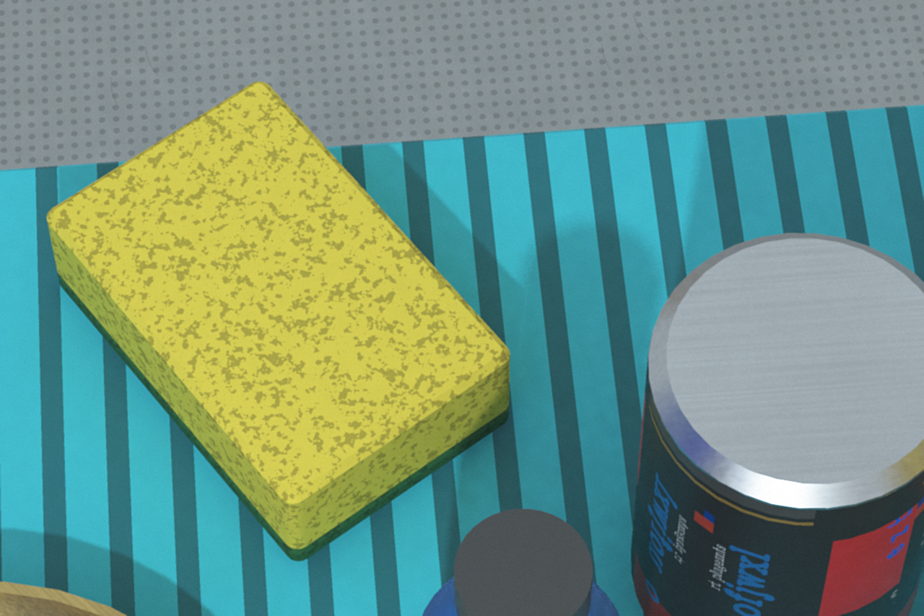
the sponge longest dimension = 11.5 centimetres
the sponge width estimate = 7.8 centimetres
